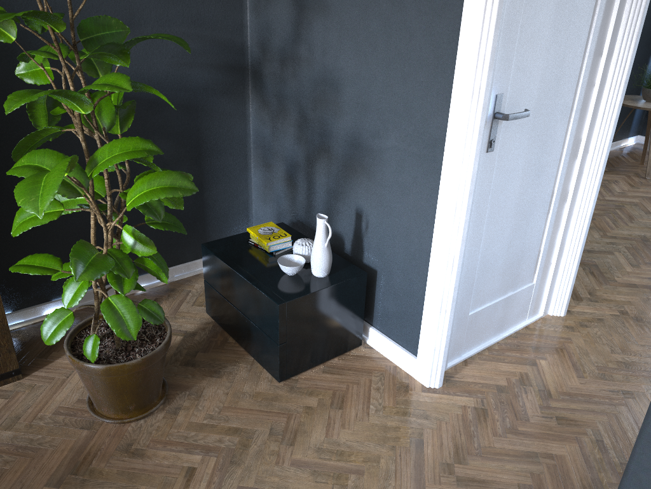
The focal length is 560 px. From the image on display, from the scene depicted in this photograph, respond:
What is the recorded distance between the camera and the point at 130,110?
205cm

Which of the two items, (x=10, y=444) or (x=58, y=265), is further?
(x=10, y=444)

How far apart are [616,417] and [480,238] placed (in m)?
0.88

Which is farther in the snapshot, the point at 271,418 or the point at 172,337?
the point at 172,337

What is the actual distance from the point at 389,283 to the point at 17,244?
1.66 metres

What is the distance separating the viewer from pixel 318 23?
7.80ft

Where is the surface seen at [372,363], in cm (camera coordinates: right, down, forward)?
(21, 48, 249)

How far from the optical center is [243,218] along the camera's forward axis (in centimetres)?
323

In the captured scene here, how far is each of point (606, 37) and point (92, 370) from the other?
2348 mm

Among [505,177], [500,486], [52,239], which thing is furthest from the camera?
[52,239]

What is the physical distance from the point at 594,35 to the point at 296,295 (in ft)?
5.11

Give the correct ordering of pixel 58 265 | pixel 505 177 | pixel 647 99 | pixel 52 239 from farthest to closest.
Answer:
pixel 647 99 → pixel 52 239 → pixel 505 177 → pixel 58 265

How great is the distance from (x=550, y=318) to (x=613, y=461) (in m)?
0.95

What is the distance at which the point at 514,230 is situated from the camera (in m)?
2.43

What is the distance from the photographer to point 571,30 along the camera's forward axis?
213 cm

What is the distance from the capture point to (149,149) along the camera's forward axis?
174cm

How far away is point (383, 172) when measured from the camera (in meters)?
2.29

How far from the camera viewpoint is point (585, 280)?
3.24m

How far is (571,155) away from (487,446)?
4.25 feet

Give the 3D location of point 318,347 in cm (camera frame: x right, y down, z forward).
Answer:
(-3, 40, 241)

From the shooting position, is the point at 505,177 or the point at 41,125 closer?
the point at 41,125

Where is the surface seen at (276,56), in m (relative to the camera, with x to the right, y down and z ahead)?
(-0.23, -0.94, 2.68)

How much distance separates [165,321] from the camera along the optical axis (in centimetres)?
219
